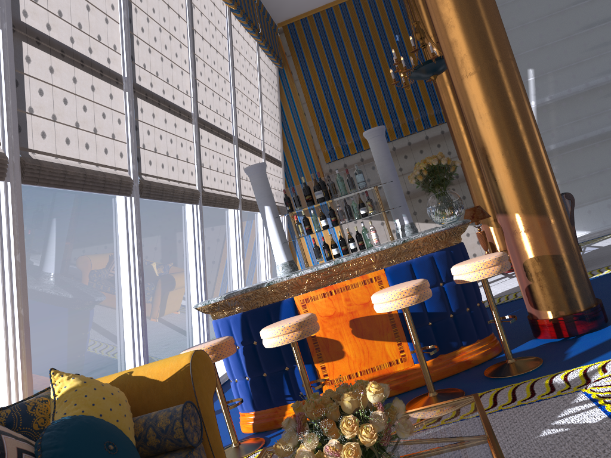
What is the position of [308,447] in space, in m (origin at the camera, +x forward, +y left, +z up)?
(1.60, 0.02, -0.64)

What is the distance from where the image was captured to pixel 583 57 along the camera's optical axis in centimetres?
961

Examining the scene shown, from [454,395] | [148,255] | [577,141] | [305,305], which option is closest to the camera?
[454,395]

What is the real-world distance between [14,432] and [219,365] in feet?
30.3

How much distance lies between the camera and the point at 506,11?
9836 millimetres

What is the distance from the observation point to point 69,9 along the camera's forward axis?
4032 mm

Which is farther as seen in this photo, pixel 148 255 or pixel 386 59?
pixel 148 255

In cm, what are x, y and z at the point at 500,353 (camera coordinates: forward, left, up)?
(408, -142, -92)

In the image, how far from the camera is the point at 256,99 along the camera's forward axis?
9.10m

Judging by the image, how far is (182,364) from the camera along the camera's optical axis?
2.76 m

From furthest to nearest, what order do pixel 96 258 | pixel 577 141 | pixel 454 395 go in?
pixel 96 258 → pixel 577 141 → pixel 454 395

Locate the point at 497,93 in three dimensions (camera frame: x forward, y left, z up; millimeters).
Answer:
(3963, -1355, 1059)

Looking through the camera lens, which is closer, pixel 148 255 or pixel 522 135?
pixel 522 135

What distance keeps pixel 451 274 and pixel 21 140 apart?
3.13 metres

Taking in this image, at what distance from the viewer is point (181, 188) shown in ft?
18.8

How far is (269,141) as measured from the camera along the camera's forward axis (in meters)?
9.82

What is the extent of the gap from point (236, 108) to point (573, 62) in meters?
6.24

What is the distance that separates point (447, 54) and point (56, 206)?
76.7 ft

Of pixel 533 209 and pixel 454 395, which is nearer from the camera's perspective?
pixel 454 395

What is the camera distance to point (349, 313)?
12.8 ft

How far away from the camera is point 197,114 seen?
6.41 meters

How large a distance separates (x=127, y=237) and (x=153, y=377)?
7.53ft

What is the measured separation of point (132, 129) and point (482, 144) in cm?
306
